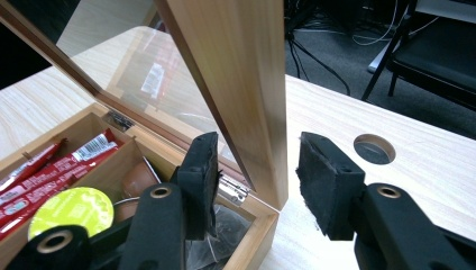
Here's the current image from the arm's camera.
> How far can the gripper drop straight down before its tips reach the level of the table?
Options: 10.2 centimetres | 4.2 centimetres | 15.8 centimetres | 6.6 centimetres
15.8 centimetres
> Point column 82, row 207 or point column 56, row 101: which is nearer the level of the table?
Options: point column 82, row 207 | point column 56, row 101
point column 56, row 101
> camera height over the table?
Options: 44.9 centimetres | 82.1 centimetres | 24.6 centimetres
24.6 centimetres
